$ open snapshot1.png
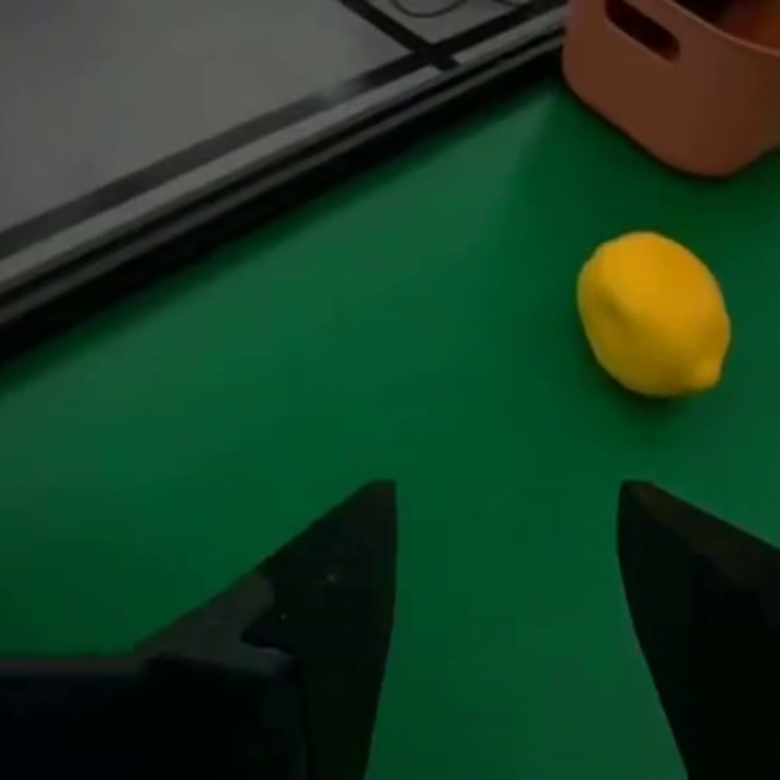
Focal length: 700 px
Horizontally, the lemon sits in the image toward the right.
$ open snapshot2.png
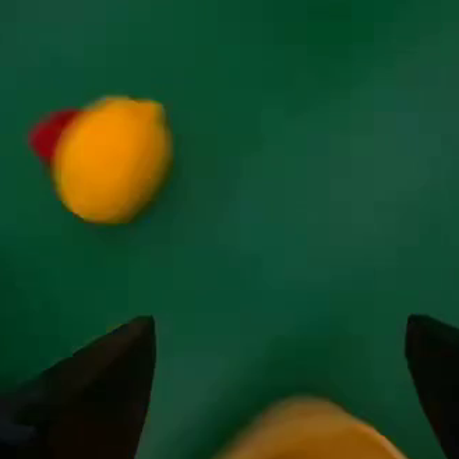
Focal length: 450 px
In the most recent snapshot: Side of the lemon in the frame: left.
